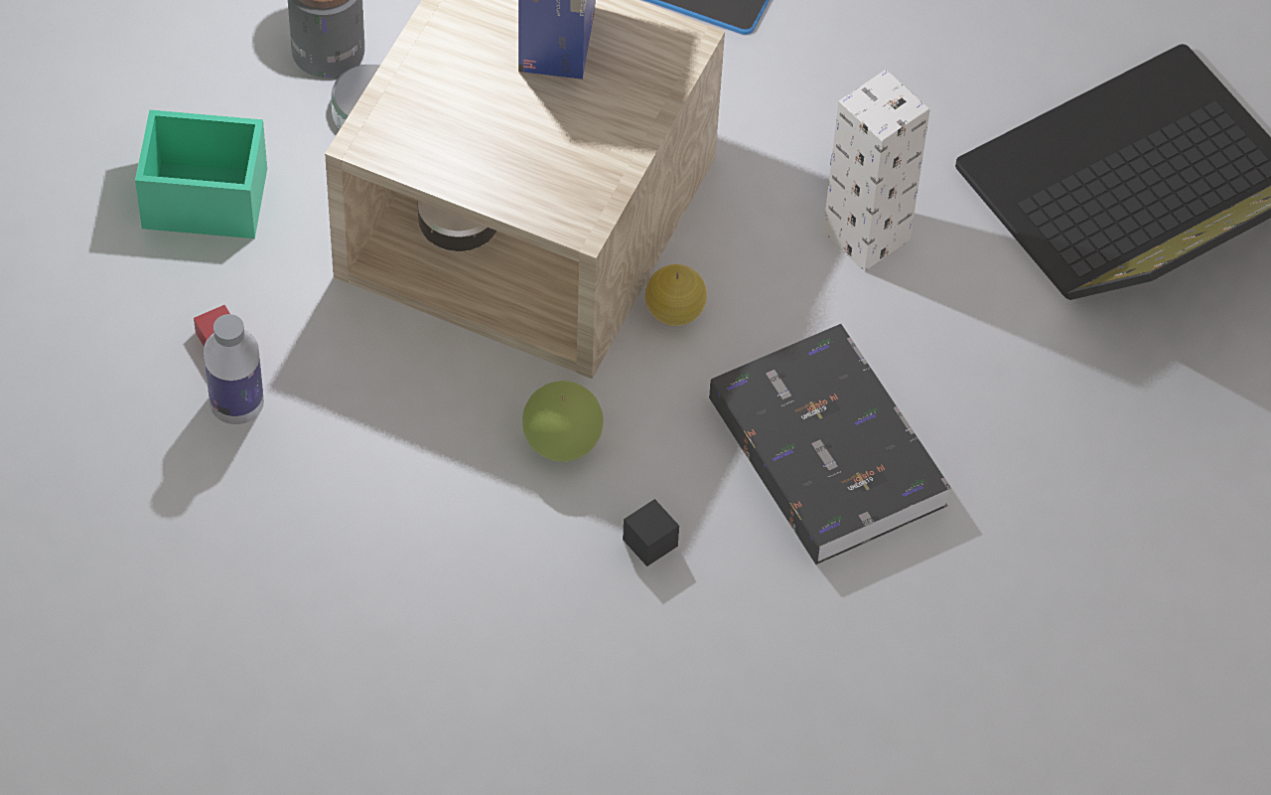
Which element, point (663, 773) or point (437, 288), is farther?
point (437, 288)

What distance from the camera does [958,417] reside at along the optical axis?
12.395ft

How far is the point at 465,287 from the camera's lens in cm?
382.8

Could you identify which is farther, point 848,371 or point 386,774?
point 848,371

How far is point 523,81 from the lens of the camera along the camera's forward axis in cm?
373.4

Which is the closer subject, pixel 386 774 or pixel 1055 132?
pixel 386 774

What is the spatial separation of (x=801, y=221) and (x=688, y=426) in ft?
0.940

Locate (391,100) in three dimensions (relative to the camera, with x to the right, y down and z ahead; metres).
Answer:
(-0.243, -0.296, 3.716)

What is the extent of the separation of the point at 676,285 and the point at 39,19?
786 mm

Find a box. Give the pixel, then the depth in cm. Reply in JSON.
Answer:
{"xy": [875, 169], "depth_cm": 373.4}

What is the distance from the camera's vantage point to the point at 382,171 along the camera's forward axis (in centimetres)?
366.8

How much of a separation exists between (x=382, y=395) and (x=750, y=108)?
0.533 meters

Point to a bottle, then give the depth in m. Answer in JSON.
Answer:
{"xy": [233, 372], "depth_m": 3.672}

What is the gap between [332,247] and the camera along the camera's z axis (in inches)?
149.94

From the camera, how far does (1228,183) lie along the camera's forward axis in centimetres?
393.8

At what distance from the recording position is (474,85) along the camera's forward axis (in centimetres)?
373.0

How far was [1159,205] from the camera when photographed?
391.8cm

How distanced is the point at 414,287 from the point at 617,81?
1.000ft

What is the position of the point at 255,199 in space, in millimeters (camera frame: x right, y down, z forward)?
(-393, -205, 3854)
